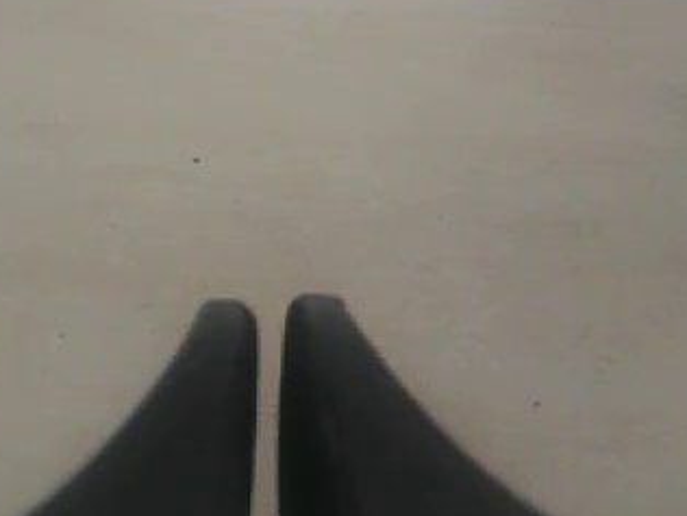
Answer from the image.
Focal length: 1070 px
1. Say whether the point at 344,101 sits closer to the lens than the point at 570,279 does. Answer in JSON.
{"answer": false}
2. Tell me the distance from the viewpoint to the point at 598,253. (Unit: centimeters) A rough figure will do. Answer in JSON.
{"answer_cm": 47}
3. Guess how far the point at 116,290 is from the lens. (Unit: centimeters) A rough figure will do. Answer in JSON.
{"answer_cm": 41}
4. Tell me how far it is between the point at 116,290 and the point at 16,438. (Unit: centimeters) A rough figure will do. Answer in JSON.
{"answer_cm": 8}
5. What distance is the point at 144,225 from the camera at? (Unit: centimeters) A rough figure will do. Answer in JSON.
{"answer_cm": 44}
